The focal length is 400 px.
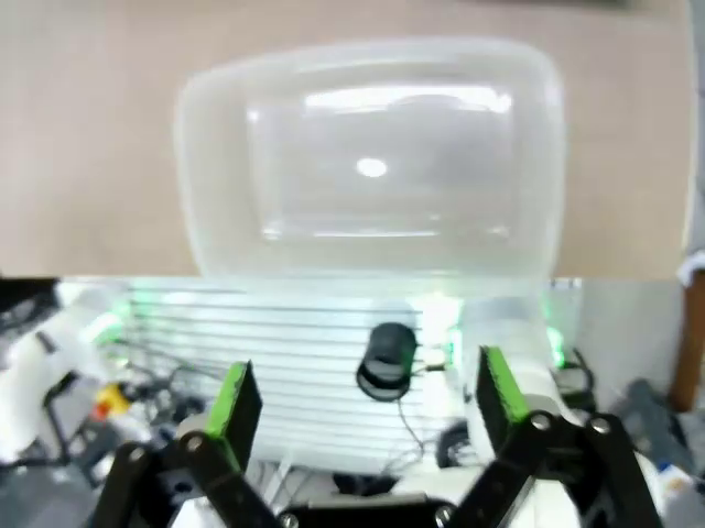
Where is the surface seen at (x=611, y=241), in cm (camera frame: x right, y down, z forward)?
(28.0, -3.4, 37.0)

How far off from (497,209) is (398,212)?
104 mm

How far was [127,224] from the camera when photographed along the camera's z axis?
1.635 ft

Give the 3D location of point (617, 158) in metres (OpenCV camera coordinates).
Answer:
(0.274, -0.118, 0.340)

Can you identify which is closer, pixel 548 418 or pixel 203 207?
pixel 548 418

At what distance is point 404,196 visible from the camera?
407mm

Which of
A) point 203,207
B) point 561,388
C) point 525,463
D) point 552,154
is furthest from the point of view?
point 561,388

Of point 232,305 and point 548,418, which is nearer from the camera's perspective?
point 548,418

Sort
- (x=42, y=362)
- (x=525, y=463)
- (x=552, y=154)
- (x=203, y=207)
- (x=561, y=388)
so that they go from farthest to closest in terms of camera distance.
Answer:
(x=42, y=362), (x=561, y=388), (x=203, y=207), (x=552, y=154), (x=525, y=463)

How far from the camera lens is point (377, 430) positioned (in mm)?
703

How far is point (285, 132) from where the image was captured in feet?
1.342

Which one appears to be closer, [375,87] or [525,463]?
[525,463]

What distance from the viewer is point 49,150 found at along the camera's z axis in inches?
19.26

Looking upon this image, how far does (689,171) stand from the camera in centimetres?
31.9

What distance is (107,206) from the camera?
1.626 ft

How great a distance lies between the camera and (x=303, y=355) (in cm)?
68.0

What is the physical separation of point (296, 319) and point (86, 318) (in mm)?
450

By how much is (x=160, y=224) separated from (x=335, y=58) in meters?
0.307

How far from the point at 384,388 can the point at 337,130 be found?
36.0 centimetres

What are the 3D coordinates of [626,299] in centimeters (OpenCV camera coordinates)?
(100.4, 10.0, 123.1)

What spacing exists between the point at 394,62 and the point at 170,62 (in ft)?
0.908

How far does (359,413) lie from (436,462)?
180mm

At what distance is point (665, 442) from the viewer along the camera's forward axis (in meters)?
1.029
